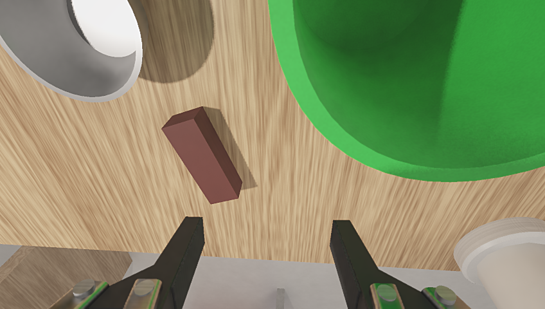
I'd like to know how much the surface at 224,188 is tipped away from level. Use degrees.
0 degrees

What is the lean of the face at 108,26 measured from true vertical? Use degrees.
90 degrees

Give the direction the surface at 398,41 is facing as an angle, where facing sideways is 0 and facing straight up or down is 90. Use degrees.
0 degrees

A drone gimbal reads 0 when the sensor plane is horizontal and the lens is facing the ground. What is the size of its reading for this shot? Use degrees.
35 degrees

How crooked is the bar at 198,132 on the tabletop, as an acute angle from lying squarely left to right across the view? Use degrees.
71 degrees

